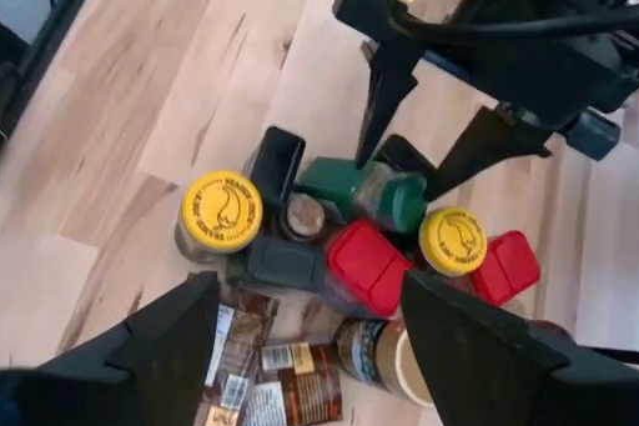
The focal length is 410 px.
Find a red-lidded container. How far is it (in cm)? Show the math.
Location: (367, 264)
Opposite edges: (363, 316), (372, 224)
Size in pixels = √((372 - 363)² + (316 - 224)²) = 92 px
Physical size ≈ 7.1 cm
Depth = focal length × physical size / size in pixels = 410 × 7.1 / 92 = 31.6 cm
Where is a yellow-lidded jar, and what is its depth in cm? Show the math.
Location: (220, 219)
Opposite edges: (181, 207), (259, 229)
Size in pixels = √((259 - 181)² + (229 - 207)²) = 81 px
Physical size ≈ 4.8 cm
Depth = focal length × physical size / size in pixels = 410 × 4.8 / 81 = 24.3 cm
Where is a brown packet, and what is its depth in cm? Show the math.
Location: (295, 399)
Opposite edges: (252, 395), (339, 383)
Size in pixels = √((339 - 252)² + (395 - 383)²) = 88 px
Physical size ≈ 7.1 cm
Depth = focal length × physical size / size in pixels = 410 × 7.1 / 88 = 33.1 cm
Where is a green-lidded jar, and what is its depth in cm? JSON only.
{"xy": [375, 193], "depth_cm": 28.9}
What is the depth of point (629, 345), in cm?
45.5
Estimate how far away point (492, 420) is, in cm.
7.2
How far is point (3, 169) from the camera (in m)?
0.310
